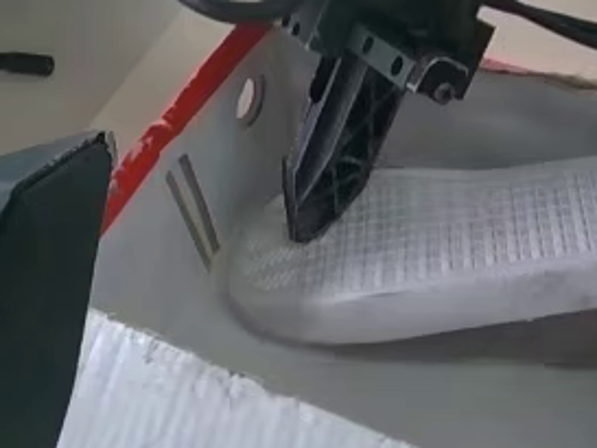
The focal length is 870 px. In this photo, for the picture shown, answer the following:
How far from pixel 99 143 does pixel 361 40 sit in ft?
0.575

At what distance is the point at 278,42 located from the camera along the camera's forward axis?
1.051 ft

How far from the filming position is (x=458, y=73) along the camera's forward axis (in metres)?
0.256

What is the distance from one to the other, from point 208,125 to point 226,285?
0.216ft

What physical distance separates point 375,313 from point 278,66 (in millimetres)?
102

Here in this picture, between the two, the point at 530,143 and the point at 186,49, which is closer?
the point at 530,143

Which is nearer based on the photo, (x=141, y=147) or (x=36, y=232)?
(x=36, y=232)

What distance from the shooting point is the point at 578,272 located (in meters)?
0.264

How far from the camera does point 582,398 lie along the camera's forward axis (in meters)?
0.299

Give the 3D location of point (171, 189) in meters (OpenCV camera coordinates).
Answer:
(-0.044, -0.013, 0.298)

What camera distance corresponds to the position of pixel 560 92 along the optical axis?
0.939ft

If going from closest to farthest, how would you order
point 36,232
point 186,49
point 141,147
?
point 36,232 < point 141,147 < point 186,49

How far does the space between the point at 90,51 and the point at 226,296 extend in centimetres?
18.2

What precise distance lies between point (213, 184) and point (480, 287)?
0.345 feet

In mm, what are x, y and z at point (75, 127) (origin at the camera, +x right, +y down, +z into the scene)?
(-108, -47, 415)

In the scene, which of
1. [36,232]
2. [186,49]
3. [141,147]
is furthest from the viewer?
[186,49]

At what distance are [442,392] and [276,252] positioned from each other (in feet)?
0.254

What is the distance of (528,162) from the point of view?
0.302 m

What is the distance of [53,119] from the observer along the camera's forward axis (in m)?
0.421

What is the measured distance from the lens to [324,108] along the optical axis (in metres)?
0.283

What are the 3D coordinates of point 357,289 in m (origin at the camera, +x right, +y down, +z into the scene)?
(0.020, 0.022, 0.296)

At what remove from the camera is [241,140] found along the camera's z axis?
325 millimetres
